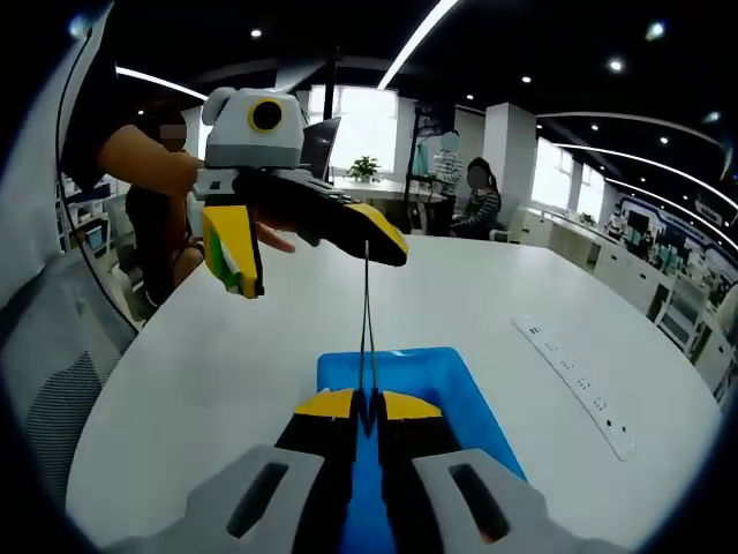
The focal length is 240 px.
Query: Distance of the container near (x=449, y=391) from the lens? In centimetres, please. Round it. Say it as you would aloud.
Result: twenty centimetres
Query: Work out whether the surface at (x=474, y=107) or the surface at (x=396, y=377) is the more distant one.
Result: the surface at (x=474, y=107)
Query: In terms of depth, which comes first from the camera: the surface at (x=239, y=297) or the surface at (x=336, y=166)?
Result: the surface at (x=239, y=297)
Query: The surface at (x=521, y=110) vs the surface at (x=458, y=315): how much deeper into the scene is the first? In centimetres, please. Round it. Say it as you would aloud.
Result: two hundred thirty-seven centimetres
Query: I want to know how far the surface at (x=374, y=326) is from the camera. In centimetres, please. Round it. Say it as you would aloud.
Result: thirty-one centimetres
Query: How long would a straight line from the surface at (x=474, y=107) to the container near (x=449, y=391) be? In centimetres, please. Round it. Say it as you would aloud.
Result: five hundred seven centimetres
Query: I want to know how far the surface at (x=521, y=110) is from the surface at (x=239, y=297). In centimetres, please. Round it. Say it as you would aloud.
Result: four hundred sixty-five centimetres
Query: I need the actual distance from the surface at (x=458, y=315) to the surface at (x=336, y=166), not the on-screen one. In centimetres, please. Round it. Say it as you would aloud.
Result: four hundred twelve centimetres
